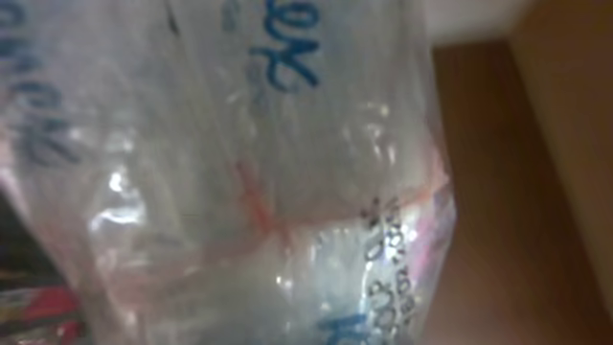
**how far away is the point at (535, 275) from the camera in this shot
Answer in metres. Digits only.**
0.397

**Estimate the true distance between the point at (584, 85) and the point at (538, 160). Answer in metres. Digits only.**
0.108

**Tell me the distance from the camera to the point at (532, 52). Answer in metres. Digits only.**
0.471

**Looking at this photo, is the point at (538, 160) or the point at (553, 324) farther from where the picture was taken?**
point at (538, 160)

**What's the spatial distance between the point at (444, 310) and the point at (563, 57)? Answer in metres. Digits only.**
0.374

**The point at (563, 57) is how far from the camera? Answer in metres. Digits only.**
0.417

**What's the straight distance from the point at (535, 275) over to the point at (553, 324)? Answer in metres. Digits only.**
0.057

**I want to know how far the point at (584, 85) is from the camera. Answer in metres. Digits only.**
0.390

